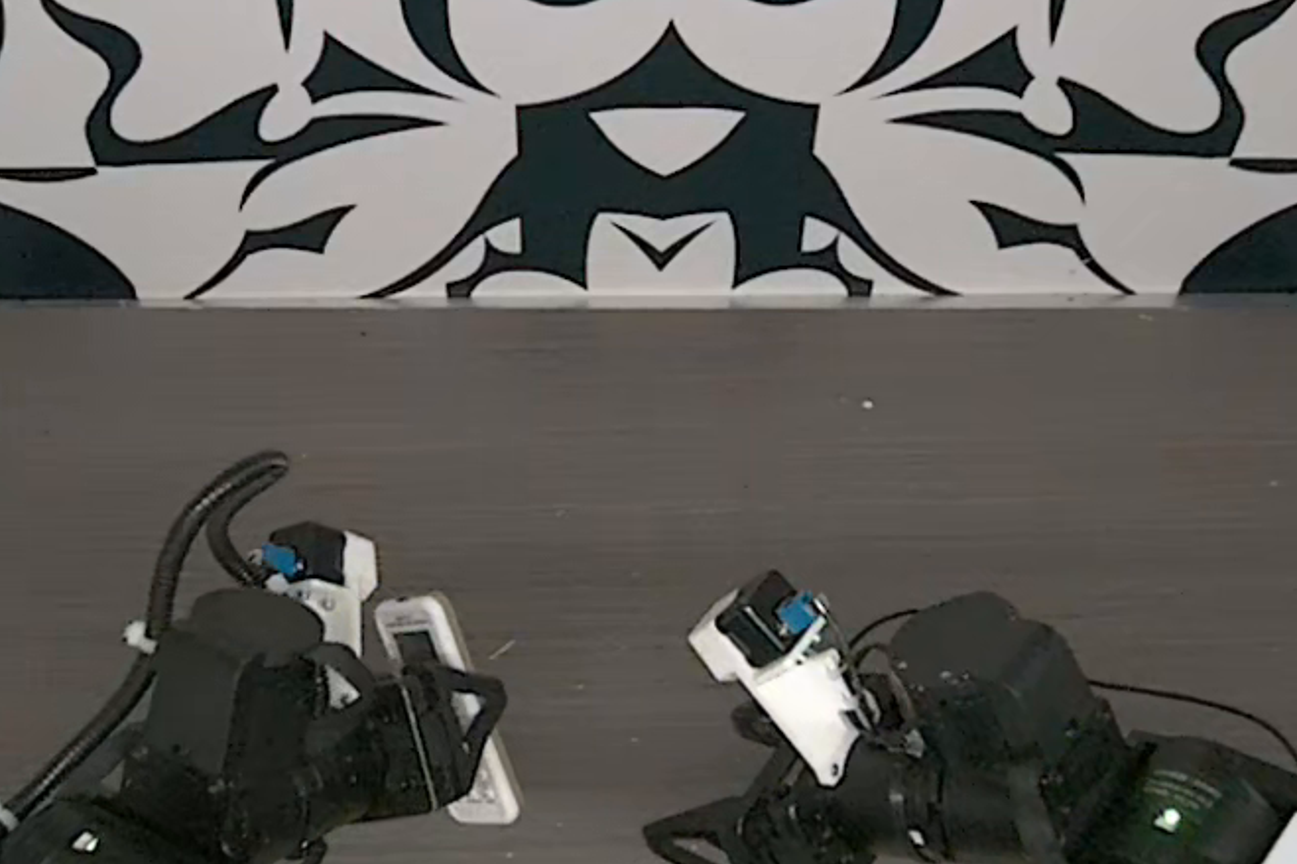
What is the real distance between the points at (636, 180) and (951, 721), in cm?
67.9
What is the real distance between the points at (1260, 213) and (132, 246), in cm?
92.2
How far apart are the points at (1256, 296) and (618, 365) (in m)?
0.55
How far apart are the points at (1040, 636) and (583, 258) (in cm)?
72.7
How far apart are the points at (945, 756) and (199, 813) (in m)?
0.30
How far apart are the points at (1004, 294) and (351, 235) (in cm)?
55.2
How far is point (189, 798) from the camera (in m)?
0.60
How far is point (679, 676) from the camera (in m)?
0.68
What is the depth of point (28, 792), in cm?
60.2
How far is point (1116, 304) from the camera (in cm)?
127.0
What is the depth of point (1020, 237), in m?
1.23
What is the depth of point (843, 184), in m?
1.19
